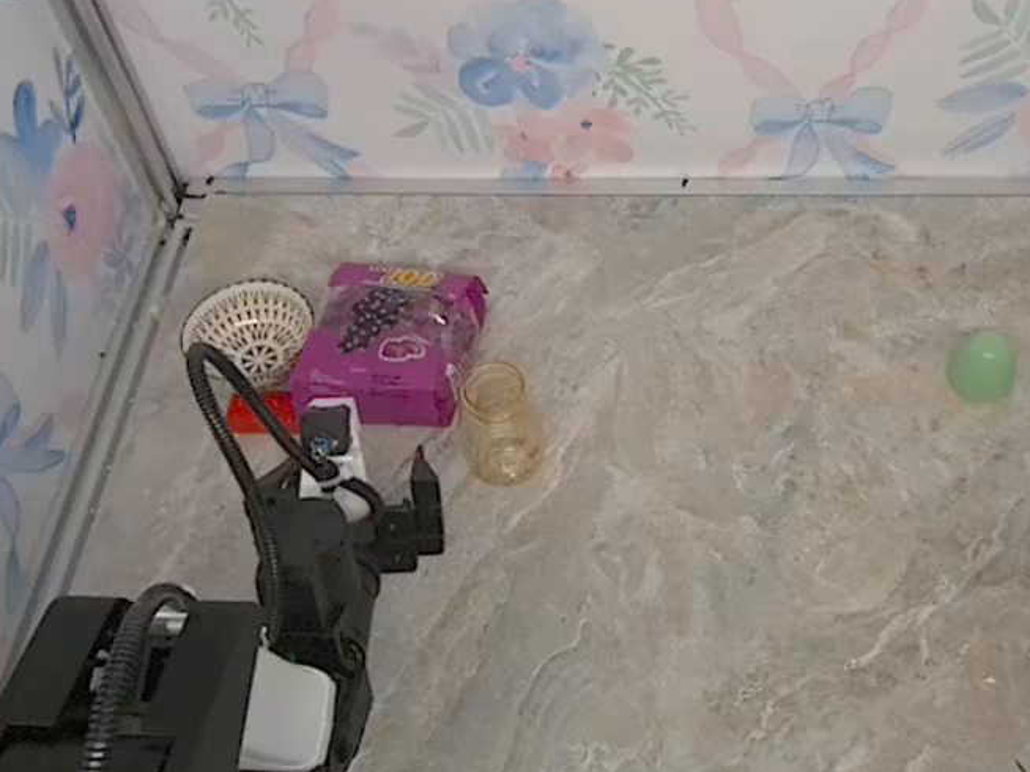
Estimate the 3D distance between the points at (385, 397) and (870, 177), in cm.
57.7
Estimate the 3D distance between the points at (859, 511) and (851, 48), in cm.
45.1
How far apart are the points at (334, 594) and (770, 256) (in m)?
0.604
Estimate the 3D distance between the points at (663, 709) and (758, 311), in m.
0.405
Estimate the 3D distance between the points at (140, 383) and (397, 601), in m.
0.357
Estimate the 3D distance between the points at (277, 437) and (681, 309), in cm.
46.1
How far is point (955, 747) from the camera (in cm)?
87.6
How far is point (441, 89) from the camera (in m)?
1.186
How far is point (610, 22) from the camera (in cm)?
111.9
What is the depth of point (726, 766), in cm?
86.5
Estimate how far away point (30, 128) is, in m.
1.030
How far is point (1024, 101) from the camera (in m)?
1.195
